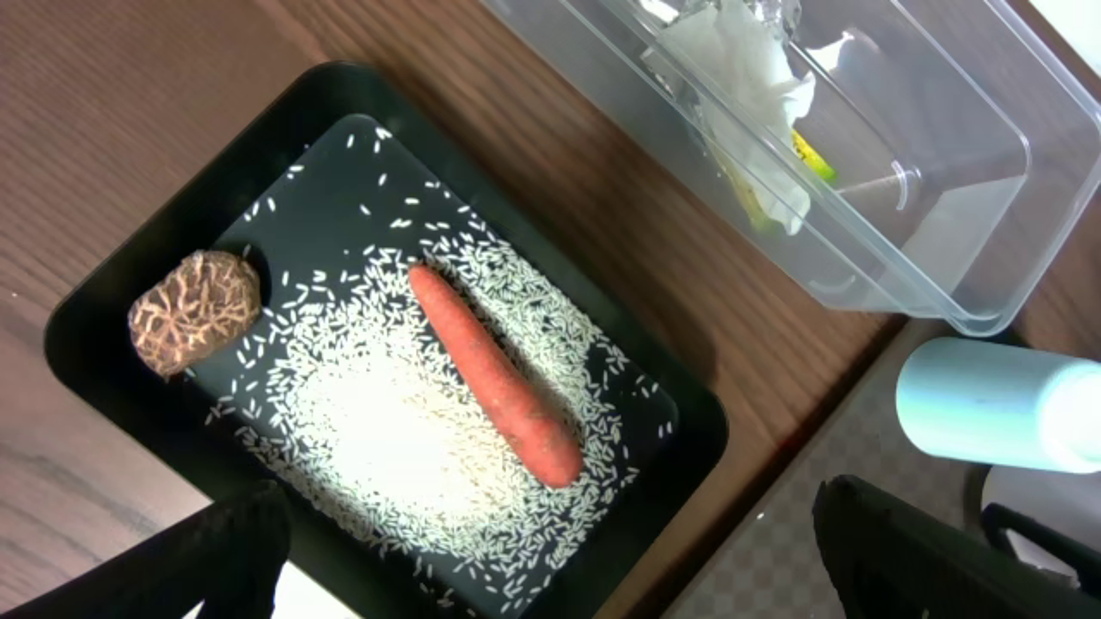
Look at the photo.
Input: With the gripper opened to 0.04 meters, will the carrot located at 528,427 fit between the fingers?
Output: yes
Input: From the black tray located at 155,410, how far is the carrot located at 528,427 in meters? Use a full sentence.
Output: distance from the black tray located at 155,410 to the carrot located at 528,427 is roughly 0.179 meters
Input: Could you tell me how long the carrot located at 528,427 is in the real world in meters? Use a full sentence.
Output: Lengthwise, the carrot located at 528,427 comes in at around 0.136 meters.
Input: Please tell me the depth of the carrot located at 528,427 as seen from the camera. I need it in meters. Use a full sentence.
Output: Looking through the camera, the carrot located at 528,427 is about 0.277 meters away.
